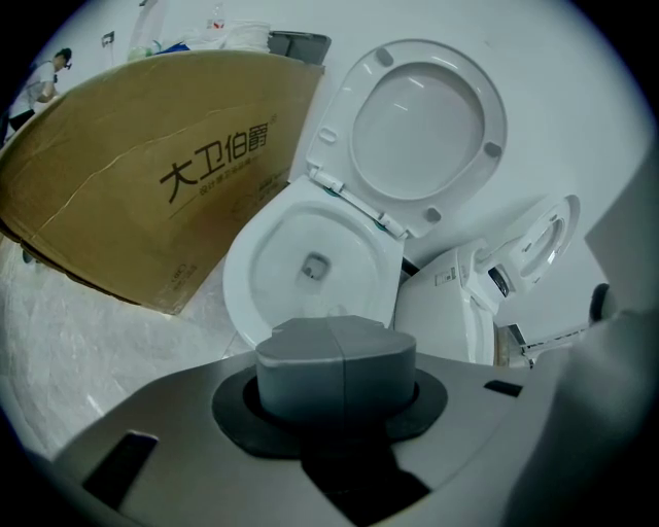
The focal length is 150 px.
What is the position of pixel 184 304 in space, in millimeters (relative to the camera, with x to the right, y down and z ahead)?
(-527, 143, 445)

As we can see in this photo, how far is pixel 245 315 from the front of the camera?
214mm

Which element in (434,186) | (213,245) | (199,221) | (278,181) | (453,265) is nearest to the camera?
(434,186)

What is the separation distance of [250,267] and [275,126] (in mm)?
464

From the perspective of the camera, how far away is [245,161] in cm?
37.7

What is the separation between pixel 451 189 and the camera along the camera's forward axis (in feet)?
0.884

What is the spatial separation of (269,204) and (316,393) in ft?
1.105

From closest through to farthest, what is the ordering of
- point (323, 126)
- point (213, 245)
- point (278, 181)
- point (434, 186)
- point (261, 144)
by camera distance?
point (323, 126), point (434, 186), point (261, 144), point (213, 245), point (278, 181)

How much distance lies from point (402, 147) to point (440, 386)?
38.3cm

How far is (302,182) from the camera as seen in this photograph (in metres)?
0.374

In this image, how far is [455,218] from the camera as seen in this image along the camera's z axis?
58.0cm

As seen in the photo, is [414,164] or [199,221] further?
[199,221]

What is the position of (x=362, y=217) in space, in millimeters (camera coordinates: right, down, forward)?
(96, -131, 411)

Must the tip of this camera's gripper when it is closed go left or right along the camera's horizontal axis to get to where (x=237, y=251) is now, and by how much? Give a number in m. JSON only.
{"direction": "left", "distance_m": 0.163}

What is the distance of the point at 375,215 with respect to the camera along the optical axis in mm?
402

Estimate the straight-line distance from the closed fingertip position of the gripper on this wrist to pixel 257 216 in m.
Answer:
0.276

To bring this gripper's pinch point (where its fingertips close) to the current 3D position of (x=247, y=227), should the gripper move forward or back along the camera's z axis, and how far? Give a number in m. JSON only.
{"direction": "forward", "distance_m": 0.159}

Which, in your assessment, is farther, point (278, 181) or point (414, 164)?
point (278, 181)

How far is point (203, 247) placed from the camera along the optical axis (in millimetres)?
419

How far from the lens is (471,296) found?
0.506m

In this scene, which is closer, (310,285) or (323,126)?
(323,126)

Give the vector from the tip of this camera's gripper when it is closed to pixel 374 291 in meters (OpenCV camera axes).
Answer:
(0.108, 0.013, 0.270)

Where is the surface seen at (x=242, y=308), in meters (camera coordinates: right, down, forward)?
(-0.130, 0.066, 0.216)

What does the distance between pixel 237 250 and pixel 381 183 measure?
0.337 metres

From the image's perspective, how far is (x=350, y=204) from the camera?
40.6cm

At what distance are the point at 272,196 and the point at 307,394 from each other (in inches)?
31.68

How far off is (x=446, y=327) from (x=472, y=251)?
33.6 cm
